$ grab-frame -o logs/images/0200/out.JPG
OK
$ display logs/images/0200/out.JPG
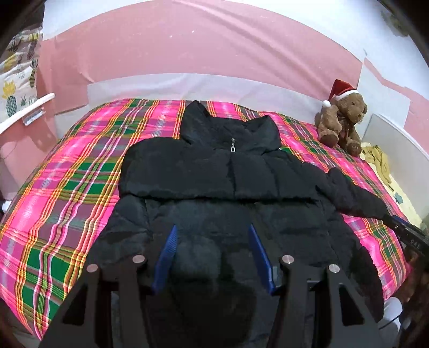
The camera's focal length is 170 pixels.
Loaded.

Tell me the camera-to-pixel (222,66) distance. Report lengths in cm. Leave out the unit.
66.6
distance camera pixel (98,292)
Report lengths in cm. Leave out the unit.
4.8
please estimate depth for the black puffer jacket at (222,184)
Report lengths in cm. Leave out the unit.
28.5
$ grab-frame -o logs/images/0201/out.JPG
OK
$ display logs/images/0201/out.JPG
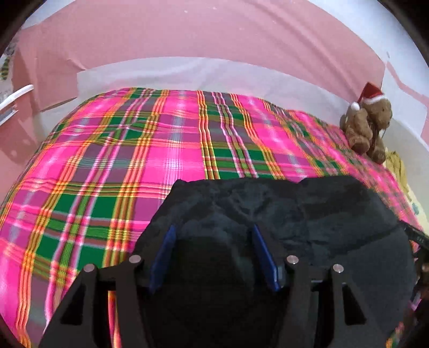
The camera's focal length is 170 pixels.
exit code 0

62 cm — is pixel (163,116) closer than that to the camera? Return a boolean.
true
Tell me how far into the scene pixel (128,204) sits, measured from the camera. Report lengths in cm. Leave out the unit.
20.2
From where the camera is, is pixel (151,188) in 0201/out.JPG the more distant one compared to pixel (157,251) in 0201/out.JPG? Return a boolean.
true
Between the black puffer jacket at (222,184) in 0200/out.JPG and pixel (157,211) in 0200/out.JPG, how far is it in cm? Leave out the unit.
11.9
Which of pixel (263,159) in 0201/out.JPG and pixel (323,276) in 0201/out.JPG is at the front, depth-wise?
pixel (323,276) in 0201/out.JPG
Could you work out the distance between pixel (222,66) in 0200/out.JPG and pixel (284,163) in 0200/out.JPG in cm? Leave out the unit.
61.6
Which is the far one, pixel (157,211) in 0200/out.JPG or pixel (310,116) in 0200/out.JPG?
pixel (310,116) in 0200/out.JPG
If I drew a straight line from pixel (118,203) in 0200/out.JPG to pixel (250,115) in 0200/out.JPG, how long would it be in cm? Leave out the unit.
73.3
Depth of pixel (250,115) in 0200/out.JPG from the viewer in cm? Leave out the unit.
76.1
